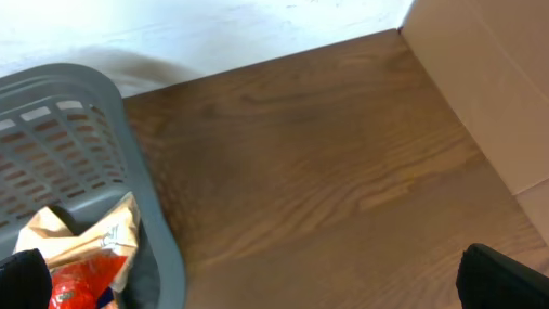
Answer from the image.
Determine whether the point at <541, 188> or the point at <330, 67> is closer to the camera. Answer: The point at <541, 188>.
By how much does the camera's distance to the point at <497, 137> exceed its distance to the point at <88, 260>? Answer: Around 17.3 centimetres.
am i right that the point at <514, 301> is further from camera than the point at <54, 134>
Write 1 for yes and 0 for no. Answer: 0
